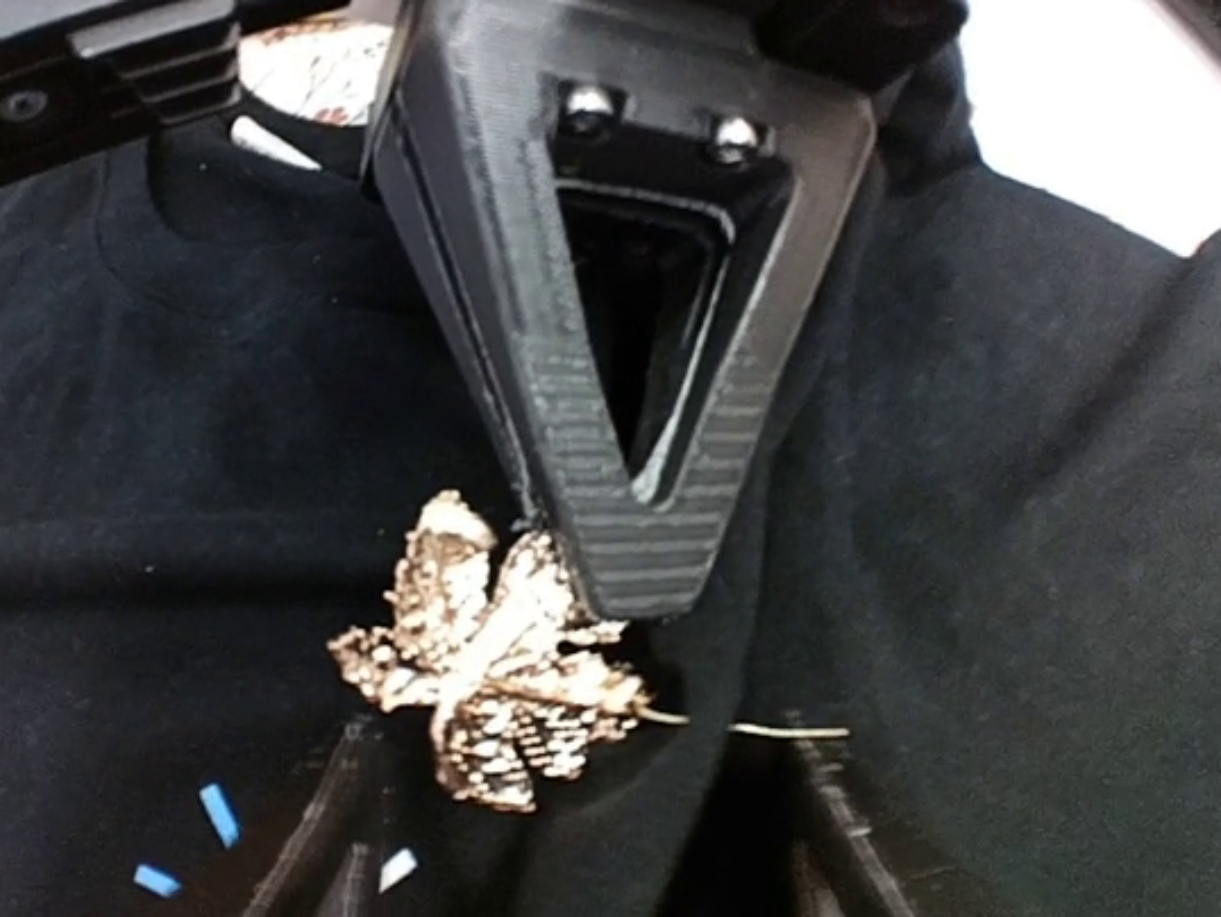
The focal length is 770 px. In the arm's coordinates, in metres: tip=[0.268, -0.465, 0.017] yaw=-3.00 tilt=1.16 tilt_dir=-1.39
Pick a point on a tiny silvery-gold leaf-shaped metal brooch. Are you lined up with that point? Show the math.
Tiny silvery-gold leaf-shaped metal brooch: at (520, 707)
Going straight down, the gripper lands at: (579, 753)
Error right in the picture ≈ -0.006 m
Error up in the picture ≈ 0.005 m
Picture right, in the arm's axes = (cos(yaw), sin(yaw)) = (cos(-3.00), sin(-3.00)) = (-0.990, -0.141)
Picture up, in the arm's axes = (-sin(yaw), cos(yaw)) = (0.141, -0.990)
Move = error right × picture right + error up × picture up = -0.006 × (-0.990, -0.141) + 0.005 × (0.141, -0.990) = (0.007, -0.004) m
New position = tip + move = (0.268, -0.465) + (0.007, -0.004) = (0.275, -0.469) m
Distance to move = √(0.007² + (-0.004)²) = 0.008 m
Lined up (within 0.02 m)? 0.008 < 0.02, so yes
